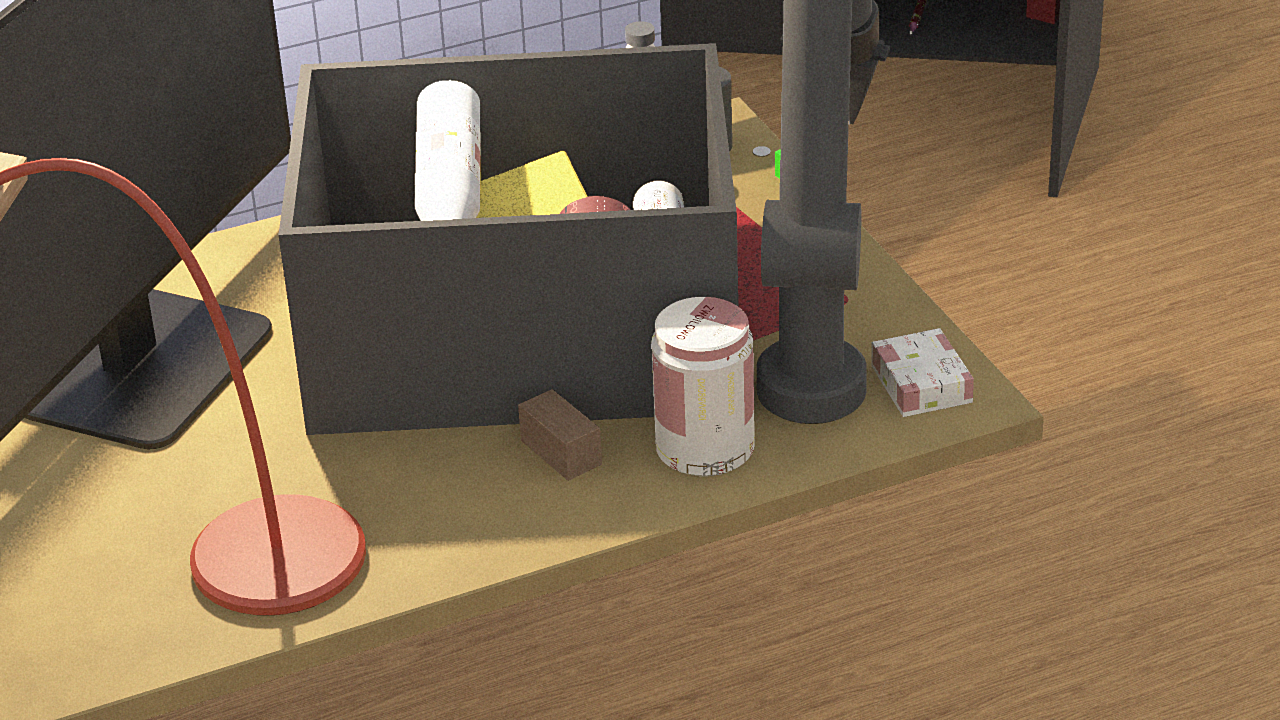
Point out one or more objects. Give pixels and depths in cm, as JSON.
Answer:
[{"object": "box", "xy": [922, 372], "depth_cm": 245.0}, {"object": "bottle", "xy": [448, 152], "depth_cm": 247.0}]

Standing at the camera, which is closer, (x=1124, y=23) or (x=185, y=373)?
(x=185, y=373)

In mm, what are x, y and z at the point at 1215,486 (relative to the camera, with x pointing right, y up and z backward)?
(729, -160, -3379)

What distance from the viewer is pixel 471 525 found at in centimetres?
234.1

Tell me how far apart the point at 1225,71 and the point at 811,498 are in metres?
2.080

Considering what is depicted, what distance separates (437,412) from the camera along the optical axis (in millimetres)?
2445

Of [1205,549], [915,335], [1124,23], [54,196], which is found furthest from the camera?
[1124,23]

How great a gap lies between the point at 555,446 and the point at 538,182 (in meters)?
0.303

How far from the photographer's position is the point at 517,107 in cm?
259.3

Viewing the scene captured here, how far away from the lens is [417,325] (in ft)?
7.833

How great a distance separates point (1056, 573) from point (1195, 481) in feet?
0.857

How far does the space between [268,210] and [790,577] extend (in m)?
0.782

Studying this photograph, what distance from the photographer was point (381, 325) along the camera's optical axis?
2.386 metres

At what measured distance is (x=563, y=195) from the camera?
2544 millimetres

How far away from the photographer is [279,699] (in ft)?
10.249

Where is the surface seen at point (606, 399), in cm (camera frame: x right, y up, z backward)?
(-3.1, -3.6, -244.4)

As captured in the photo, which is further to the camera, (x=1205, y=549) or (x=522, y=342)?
(x=1205, y=549)

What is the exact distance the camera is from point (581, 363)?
95.23 inches
